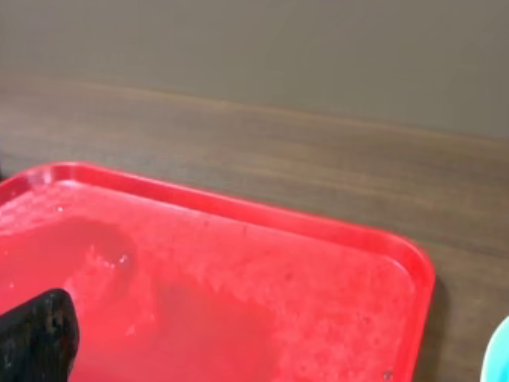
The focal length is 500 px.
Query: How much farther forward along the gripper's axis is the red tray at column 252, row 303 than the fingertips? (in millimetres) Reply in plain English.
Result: 196 mm forward.
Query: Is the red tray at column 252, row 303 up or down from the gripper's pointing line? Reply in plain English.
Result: It's down in the gripper's frame.
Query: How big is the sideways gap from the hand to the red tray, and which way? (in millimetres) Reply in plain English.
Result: 45 mm left, roughly.
